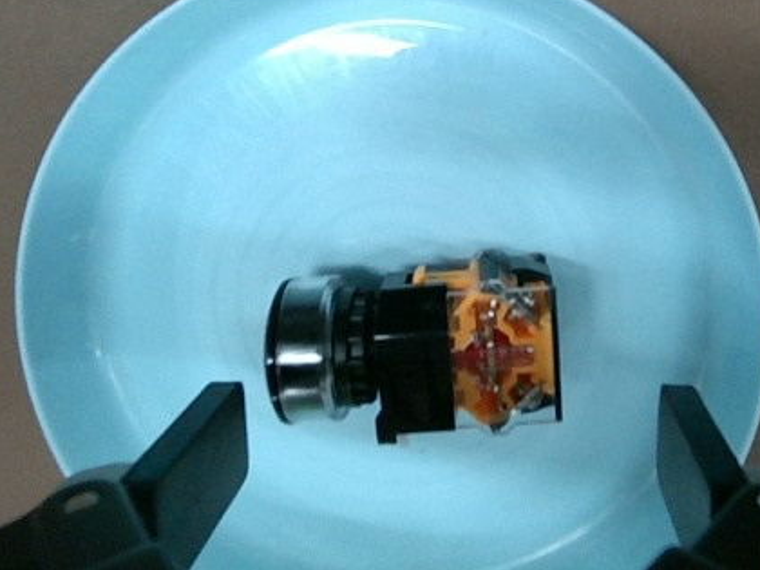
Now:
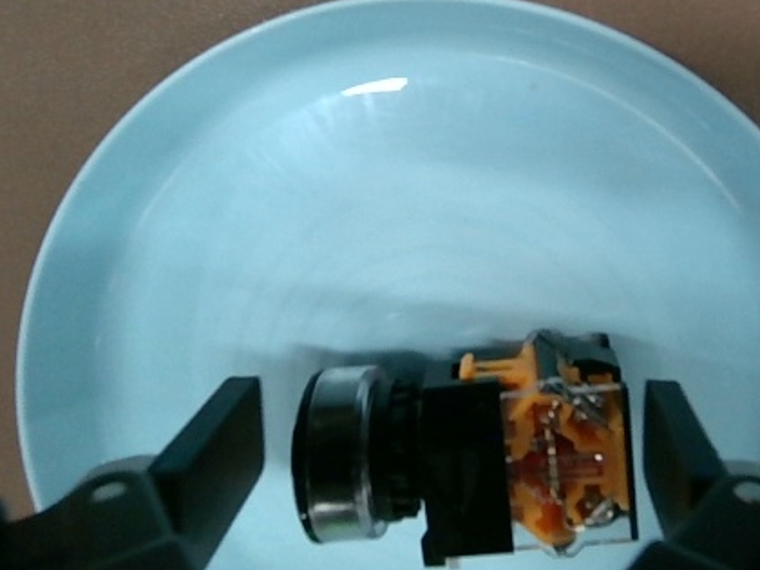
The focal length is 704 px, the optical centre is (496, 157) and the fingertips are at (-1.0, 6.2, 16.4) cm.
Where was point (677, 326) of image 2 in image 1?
[605, 251]
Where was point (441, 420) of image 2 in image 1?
[395, 321]
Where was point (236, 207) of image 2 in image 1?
[216, 135]
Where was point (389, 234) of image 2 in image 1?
[355, 161]
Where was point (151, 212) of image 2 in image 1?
[139, 138]
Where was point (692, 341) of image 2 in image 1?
[616, 263]
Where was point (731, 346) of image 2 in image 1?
[650, 269]
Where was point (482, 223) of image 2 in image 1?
[437, 153]
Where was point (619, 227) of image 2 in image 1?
[557, 160]
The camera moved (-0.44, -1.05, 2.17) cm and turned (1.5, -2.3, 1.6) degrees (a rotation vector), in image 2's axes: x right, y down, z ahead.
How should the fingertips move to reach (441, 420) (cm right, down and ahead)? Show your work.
In image 1: (395, 321)
Lens distortion: small
Corrected for the turn = (395, 321) rotated by (-1.5, 2.3, -1.6) degrees = (428, 342)
Parallax in y = 342 - 420 = -78 px
Pixels from centre = 342 - 157 = 185 px
Depth = (focal length × move down - pixels from centre × move ahead) / parallax = (704 × (-1.05) - 185 × 2.17) / (-78) = (-739.2 - 401.45) / (-78) = -1140.65 / (-78) = 14.6 cm
Right of the camera = (x - centre x) × depth / focal length = (441 - 496) × 14.6 / 704 = -1.1 cm
Down from the camera = (y - centre y) × depth / focal length = (420 - 157) × 14.6 / 704 = 5.5 cm
Offset = (right, down, depth) - fingertips = (-1.1, 5.5, 14.6) - (-1.0, 6.2, 16.4) = (-0.1, -0.7, -1.8) cm
If I closed now, would that point be between the fingertips? yes
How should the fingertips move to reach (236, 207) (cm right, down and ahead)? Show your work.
In image 1: (216, 135)
Lens distortion: small
Corrected for the turn = (216, 135) rotated by (-1.5, 2.3, -1.6) degrees = (248, 161)
Parallax in y = 161 - 207 = -46 px
Pixels from centre = 161 - 157 = 4 px
Depth = (focal length × move down - pixels from centre × move ahead) / parallax = (704 × (-1.05) - 4 × 2.17) / (-46) = (-739.2 - 8.68) / (-46) = -747.88 / (-46) = 16.3 cm
Right of the camera = (x - centre x) × depth / focal length = (236 - 496) × 16.3 / 704 = -6.0 cm
Down from the camera = (y - centre y) × depth / focal length = (207 - 157) × 16.3 / 704 = 1.2 cm
Offset = (right, down, depth) - fingertips = (-6.0, 1.2, 16.3) - (-1.0, 6.2, 16.4) = (-5.0, -5.0, -0.1) cm
If I closed now, would that point be between the fingertips? no
